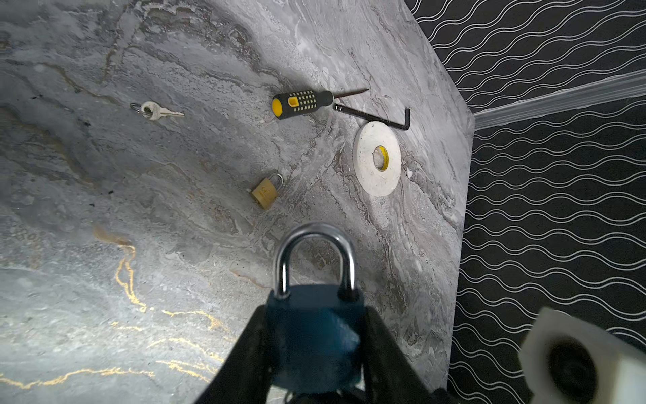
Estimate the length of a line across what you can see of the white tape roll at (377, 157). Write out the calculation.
Real size ≈ 11.5 cm
Opposite edges: (377, 122), (377, 195)
Size in the image = 195 − 122 = 73 px
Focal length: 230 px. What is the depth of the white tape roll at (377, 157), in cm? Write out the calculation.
Distance = focal length × real size ÷ size in the image = 230 × 11.5 ÷ 73 = 36.2 cm
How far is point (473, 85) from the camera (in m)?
0.64
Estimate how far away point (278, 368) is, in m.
0.08
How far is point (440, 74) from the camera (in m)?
0.56
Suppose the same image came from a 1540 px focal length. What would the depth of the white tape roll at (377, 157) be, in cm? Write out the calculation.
Distance = focal length × real size ÷ size in the image = 1540 × 11.5 ÷ 73 = 242.6 cm
